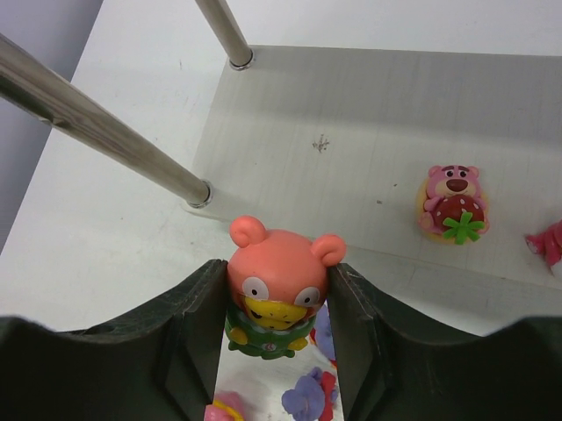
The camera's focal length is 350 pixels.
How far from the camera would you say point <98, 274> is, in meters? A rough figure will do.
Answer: About 0.44 meters.
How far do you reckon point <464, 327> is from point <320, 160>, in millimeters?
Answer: About 203 millimeters.
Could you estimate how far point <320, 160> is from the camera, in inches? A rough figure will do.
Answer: About 13 inches.
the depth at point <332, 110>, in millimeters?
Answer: About 334 millimeters.
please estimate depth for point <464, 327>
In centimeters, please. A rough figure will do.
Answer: About 31 centimeters.
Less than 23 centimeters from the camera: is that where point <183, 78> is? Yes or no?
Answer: No.
